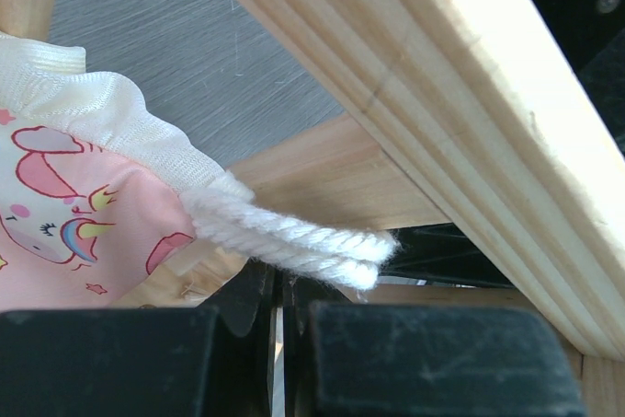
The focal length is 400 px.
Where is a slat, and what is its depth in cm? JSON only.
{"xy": [428, 49], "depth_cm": 5.1}
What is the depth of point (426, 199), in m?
0.084
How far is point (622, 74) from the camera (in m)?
0.085
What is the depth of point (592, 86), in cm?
9.0
